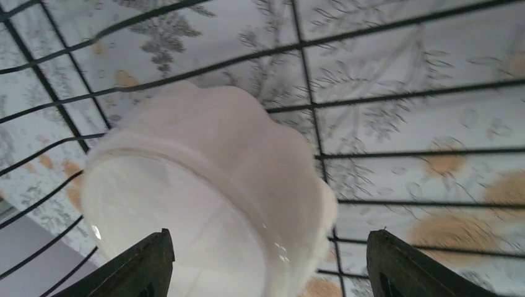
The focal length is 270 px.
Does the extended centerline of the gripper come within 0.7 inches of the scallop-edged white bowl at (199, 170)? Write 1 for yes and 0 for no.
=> 0
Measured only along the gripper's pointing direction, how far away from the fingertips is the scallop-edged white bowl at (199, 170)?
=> 1.3 centimetres
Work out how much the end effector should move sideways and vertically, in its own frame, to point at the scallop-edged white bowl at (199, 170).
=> left: 2.5 centimetres; up: 2.3 centimetres
